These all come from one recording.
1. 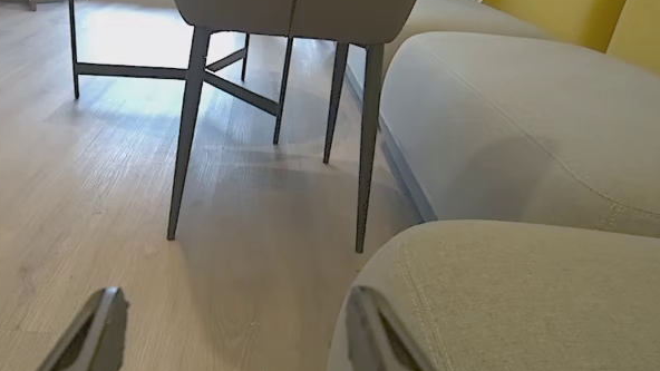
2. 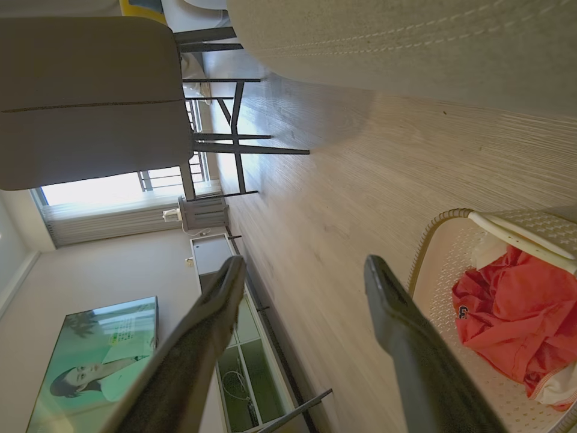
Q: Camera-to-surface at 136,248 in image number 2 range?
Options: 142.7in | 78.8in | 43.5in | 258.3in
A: 142.7in
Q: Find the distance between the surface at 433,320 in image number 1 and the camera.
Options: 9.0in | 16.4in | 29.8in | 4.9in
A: 16.4in
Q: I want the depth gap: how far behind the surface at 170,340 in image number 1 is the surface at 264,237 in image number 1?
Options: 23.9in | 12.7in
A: 12.7in
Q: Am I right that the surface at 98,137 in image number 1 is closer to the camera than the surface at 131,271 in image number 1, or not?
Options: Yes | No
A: No
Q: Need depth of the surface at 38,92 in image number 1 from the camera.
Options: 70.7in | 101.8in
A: 70.7in
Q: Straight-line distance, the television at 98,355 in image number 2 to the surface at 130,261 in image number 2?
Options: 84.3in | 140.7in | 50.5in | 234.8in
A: 50.5in
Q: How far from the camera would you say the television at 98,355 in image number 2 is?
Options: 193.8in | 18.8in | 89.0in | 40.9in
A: 89.0in
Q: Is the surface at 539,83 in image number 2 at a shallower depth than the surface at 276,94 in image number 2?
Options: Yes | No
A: Yes
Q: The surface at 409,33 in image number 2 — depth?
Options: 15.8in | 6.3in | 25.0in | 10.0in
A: 6.3in
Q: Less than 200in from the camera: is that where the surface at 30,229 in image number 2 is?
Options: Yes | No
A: Yes
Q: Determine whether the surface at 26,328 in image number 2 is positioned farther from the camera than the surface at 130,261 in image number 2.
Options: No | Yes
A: No
